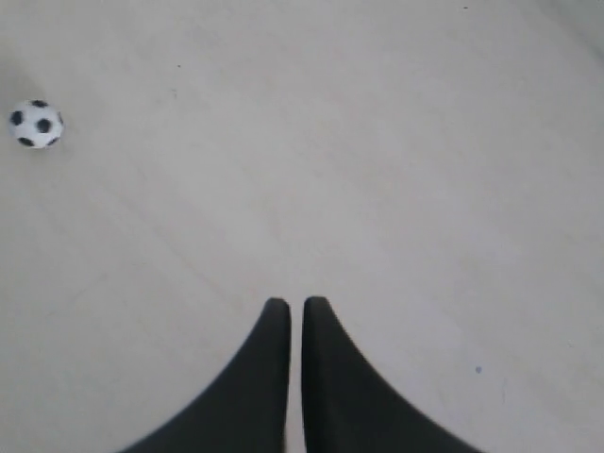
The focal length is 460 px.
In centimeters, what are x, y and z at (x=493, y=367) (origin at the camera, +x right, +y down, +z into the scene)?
(14.0, 11.7, 34.1)

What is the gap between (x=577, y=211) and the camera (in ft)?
1.221

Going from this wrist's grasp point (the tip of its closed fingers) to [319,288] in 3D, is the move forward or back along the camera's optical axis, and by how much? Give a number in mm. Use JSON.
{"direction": "forward", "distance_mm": 229}

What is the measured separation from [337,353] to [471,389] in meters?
0.293

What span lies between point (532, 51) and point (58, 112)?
1.305ft

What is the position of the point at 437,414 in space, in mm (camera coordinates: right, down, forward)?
(97, 147, 332)

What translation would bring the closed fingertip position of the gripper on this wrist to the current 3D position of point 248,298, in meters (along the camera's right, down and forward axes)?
(-0.038, 0.036, 0.224)

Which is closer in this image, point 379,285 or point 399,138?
point 379,285

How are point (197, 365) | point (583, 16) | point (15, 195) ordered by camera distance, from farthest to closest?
1. point (583, 16)
2. point (15, 195)
3. point (197, 365)

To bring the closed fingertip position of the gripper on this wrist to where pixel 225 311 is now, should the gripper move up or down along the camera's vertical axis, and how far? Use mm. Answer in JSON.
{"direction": "down", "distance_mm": 45}

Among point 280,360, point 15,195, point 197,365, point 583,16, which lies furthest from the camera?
point 583,16

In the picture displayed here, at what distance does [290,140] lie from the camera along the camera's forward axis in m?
0.375

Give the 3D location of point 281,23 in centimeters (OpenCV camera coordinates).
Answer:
(-1.6, -15.7, 40.0)

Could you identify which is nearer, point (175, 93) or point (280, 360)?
point (280, 360)

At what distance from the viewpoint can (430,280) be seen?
354 millimetres

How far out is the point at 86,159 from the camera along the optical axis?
364 millimetres

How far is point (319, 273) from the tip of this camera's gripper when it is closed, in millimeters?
232

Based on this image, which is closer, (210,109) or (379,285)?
(379,285)

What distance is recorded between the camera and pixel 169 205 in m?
0.359

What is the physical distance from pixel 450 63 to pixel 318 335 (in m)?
0.359

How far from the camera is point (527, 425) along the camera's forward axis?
1.093ft

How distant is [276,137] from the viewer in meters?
0.375

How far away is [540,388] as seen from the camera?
0.339 meters

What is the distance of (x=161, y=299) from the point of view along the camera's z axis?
34.2 centimetres

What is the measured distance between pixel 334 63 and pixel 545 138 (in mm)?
185

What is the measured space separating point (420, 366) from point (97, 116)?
313mm

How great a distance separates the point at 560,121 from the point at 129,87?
0.355 meters
